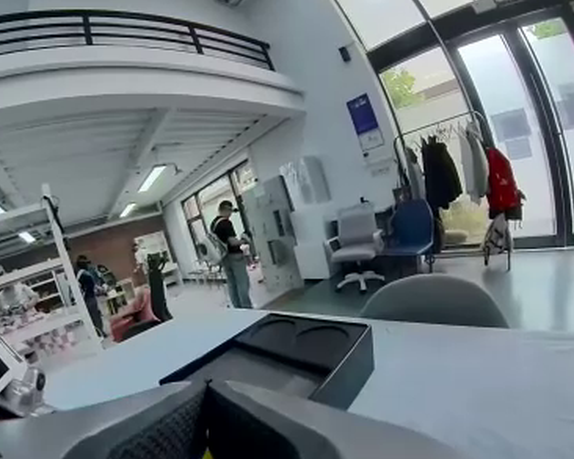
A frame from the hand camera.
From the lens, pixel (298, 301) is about 292.1 centimetres away.
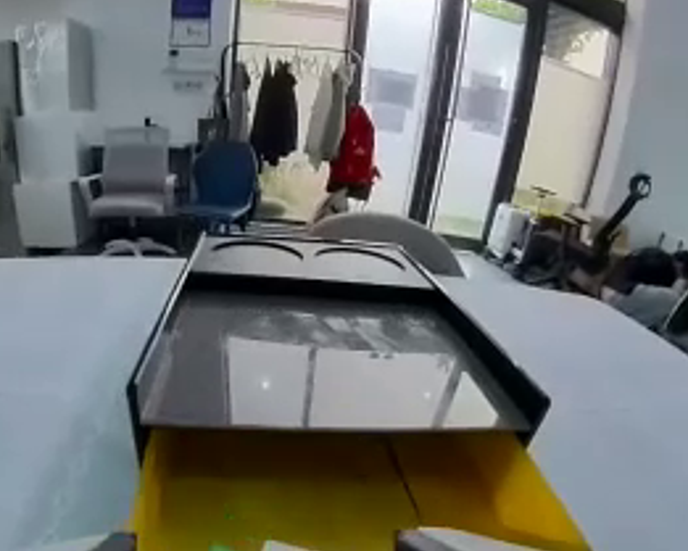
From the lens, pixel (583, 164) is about 388.9 centimetres away.
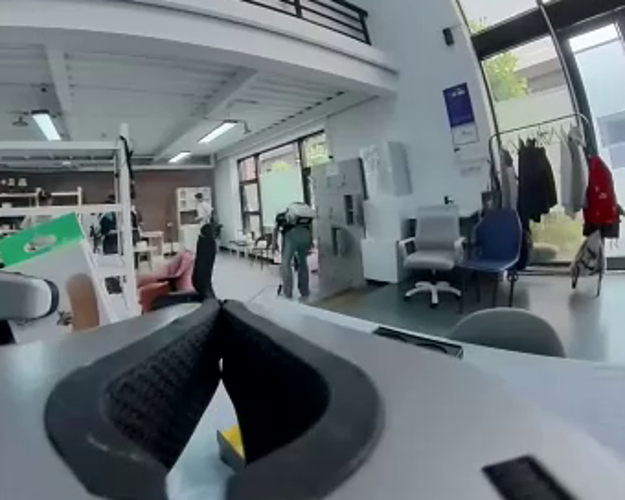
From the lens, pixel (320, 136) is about 462.5 centimetres away.
